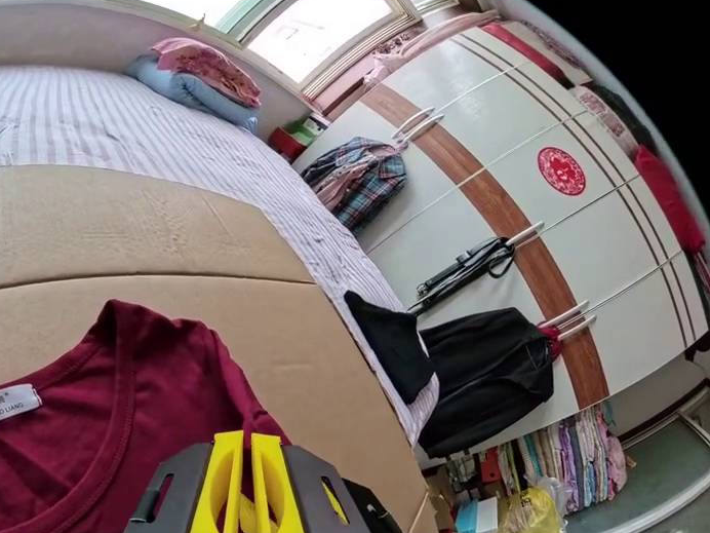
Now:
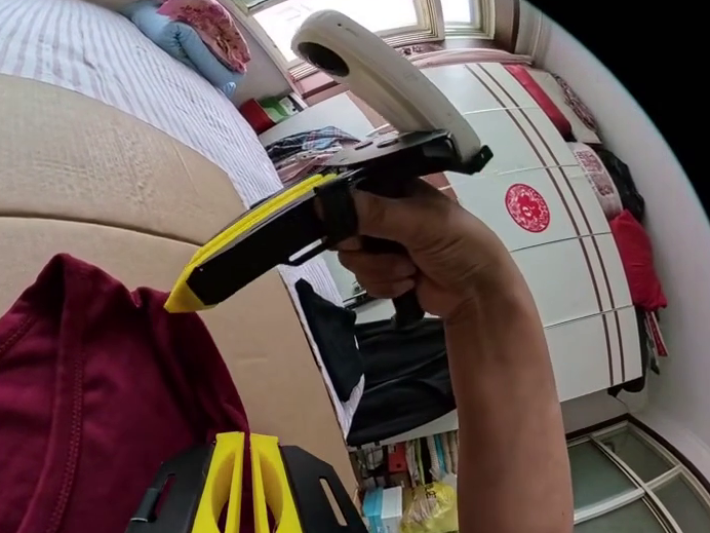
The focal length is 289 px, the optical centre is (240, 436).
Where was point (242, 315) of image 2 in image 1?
[282, 328]
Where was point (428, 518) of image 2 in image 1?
[524, 528]
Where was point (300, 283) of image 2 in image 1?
[348, 295]
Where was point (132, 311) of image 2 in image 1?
[173, 335]
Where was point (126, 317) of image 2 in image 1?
[168, 340]
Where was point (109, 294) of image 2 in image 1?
[152, 323]
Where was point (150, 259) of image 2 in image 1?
[187, 295]
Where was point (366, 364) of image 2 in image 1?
[442, 367]
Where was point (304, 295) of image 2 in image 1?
[354, 305]
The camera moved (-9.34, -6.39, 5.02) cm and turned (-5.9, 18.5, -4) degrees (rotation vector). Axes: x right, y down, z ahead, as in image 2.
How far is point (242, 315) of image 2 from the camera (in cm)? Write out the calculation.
Match in image 1: (282, 328)
Lens distortion: small
With the camera's turn undone = (282, 328) rotated by (5.9, -18.5, 4) degrees = (197, 292)
Parallax in x = 197 - 242 = -45 px
Pixels from centre = 197 - 240 = -43 px
Depth = (focal length * move right - pixels from centre * move ahead) / parallax = (289 * (-9.34) - (-43) * 5.02) / (-45) = (-2699.26 - (-215.86)) / (-45) = -2483.4 / (-45) = 55.2 cm
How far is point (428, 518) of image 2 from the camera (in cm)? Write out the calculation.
Match in image 1: (524, 528)
Lens distortion: too large to triangulate
Estimated depth ≈ 252.9 cm
